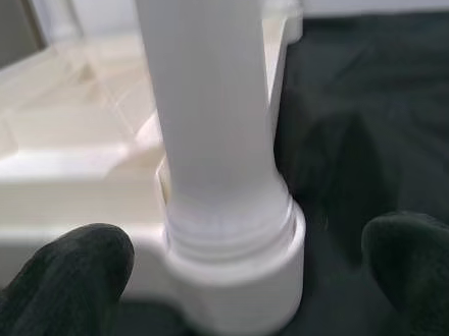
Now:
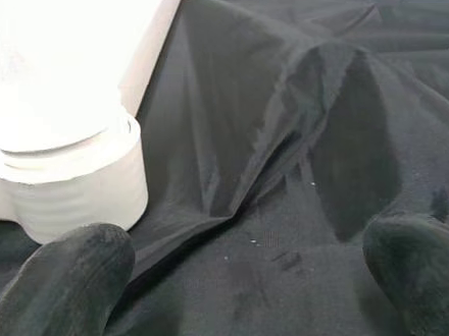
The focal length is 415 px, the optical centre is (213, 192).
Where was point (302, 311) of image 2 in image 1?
[323, 328]
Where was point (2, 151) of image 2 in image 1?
moved
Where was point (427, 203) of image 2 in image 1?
hidden
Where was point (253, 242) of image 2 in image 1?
hidden
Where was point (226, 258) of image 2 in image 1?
hidden
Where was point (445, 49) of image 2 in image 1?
[435, 86]
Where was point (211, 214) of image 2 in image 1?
hidden
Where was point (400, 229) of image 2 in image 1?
on the gripper
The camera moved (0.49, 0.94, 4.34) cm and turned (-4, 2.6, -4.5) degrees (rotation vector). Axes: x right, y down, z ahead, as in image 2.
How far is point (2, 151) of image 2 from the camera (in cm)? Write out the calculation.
Match in image 1: it moved, so can't triangulate
Depth ≈ 13.5 cm
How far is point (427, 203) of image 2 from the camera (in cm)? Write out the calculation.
Match in image 1: hidden, so can't triangulate
Depth ≈ 16.9 cm
